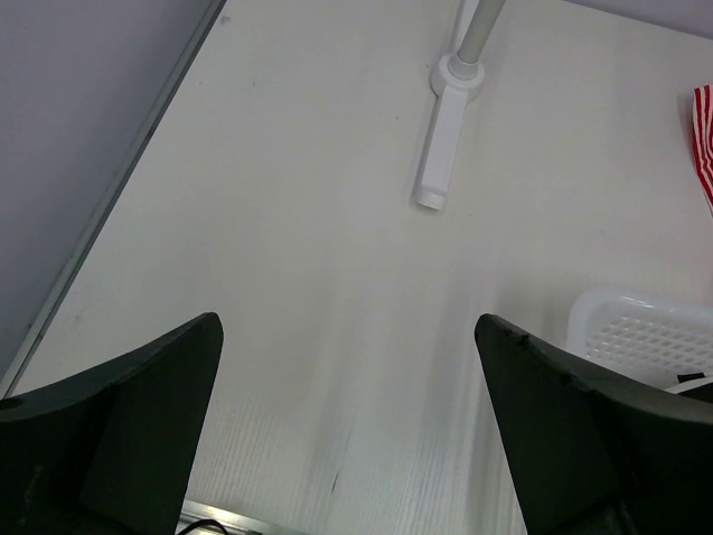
(1) Let me know the depth of the white worktop seen at (290, 223). In inches, please. Digits only.
Solution: 17.3
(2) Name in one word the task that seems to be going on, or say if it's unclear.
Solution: Unclear
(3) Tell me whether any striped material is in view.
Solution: Yes, something with red and white stripes is at the right edge.
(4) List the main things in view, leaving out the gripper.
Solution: White table, pole with a white base, white basket, striped item, black cable
(5) Please determine how far apart the white basket seen at (637, 335) and the white worktop seen at (290, 223) are. In inches, please. Digits only.
Solution: 12.9
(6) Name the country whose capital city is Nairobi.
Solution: Nairobi is the capital of Kenya.
